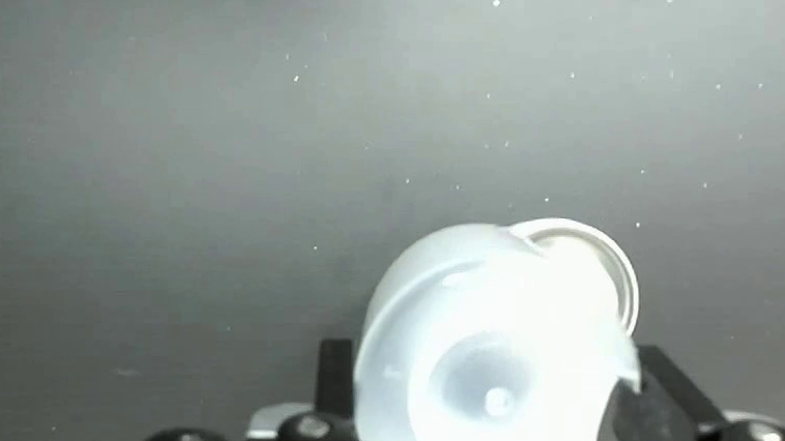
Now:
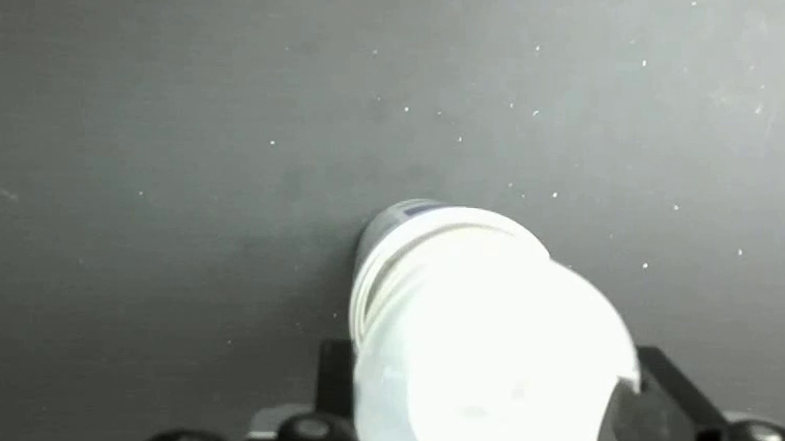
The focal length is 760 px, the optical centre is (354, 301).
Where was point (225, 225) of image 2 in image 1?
[303, 326]
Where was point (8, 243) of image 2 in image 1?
[138, 411]
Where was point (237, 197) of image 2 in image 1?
[304, 301]
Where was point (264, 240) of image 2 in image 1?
[338, 326]
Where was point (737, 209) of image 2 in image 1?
[689, 154]
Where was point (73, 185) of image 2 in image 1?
[172, 345]
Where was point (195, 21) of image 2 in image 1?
[220, 181]
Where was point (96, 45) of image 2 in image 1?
[151, 229]
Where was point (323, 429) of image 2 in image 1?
on the gripper
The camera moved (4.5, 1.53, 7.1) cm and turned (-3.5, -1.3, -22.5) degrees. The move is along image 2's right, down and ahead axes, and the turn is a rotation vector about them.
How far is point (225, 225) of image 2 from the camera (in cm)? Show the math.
Match in image 1: (303, 326)
Lens distortion: small
Corrected for the turn = (303, 326) rotated by (3.5, 1.3, 22.5) degrees = (323, 263)
Shift in x = 323 − 225 = 98 px
Pixels from centre = 323 − 354 = -31 px
Depth = (focal length × move right − pixels from centre × move ahead) / shift = (760 × 4.5 − (-31) × 7.1) / 98 = (3420 − (-220.1)) / 98 = 3640.1 / 98 = 37.1 cm
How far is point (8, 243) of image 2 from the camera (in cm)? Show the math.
Match in image 1: (138, 411)
Lens distortion: small
Corrected for the turn = (138, 411) rotated by (3.5, 1.3, 22.5) degrees = (140, 278)
Shift in x = 140 − 8 = 132 px
Pixels from centre = 140 − 354 = -214 px
Depth = (focal length × move right − pixels from centre × move ahead) / shift = (760 × 4.5 − (-214) × 7.1) / 132 = (3420 − (-1519.4)) / 132 = 4939.4 / 132 = 37.4 cm
